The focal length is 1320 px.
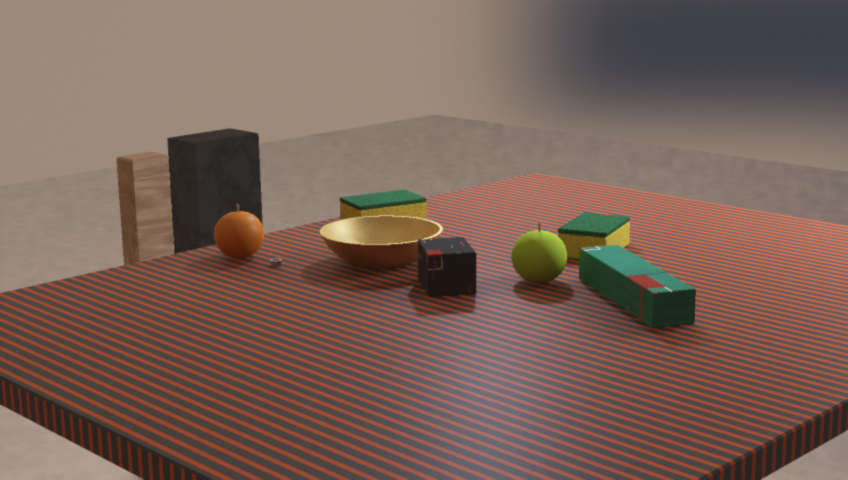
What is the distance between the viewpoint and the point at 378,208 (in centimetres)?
173.3

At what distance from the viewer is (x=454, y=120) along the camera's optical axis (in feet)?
25.366

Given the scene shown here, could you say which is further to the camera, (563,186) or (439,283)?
(563,186)

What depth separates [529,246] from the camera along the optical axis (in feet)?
4.749

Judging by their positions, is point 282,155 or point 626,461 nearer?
point 626,461

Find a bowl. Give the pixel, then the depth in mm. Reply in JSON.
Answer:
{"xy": [379, 235], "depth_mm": 1621}

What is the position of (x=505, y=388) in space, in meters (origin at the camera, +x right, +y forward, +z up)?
(0.071, 1.151, -0.130)

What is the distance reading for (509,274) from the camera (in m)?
1.509

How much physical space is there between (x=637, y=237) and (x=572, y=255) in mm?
137

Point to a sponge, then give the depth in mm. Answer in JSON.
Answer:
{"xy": [594, 232], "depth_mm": 1552}

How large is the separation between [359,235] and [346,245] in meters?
0.112

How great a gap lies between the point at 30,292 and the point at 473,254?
0.495 m

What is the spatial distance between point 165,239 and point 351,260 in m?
1.422

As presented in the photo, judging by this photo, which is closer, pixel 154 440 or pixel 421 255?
pixel 154 440

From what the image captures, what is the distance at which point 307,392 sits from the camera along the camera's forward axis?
1.148 m

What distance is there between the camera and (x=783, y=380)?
1.161m

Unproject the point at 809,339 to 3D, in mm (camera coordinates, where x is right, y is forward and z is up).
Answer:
(372, 1269, -96)

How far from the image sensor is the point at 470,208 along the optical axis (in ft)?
6.047

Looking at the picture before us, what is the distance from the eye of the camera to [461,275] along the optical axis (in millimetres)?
1425
